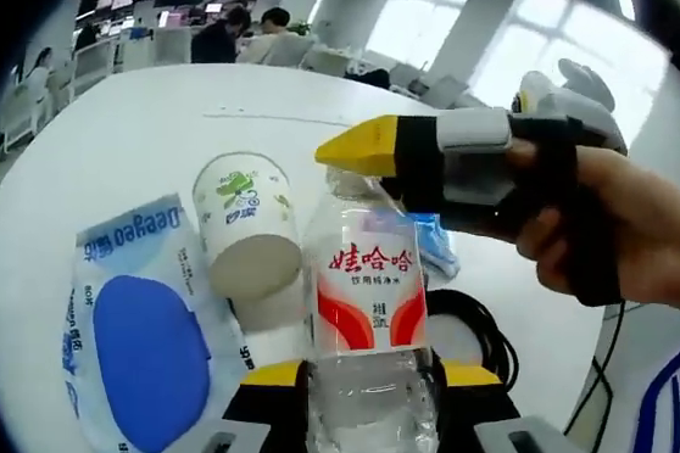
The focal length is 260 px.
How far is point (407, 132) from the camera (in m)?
0.091
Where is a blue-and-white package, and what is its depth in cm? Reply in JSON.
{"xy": [149, 328], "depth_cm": 10.6}
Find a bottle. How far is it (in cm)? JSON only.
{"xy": [350, 294], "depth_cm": 10.6}
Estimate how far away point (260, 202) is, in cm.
12.4
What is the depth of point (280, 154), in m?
0.297
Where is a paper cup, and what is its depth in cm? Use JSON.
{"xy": [241, 196], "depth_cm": 12.2}
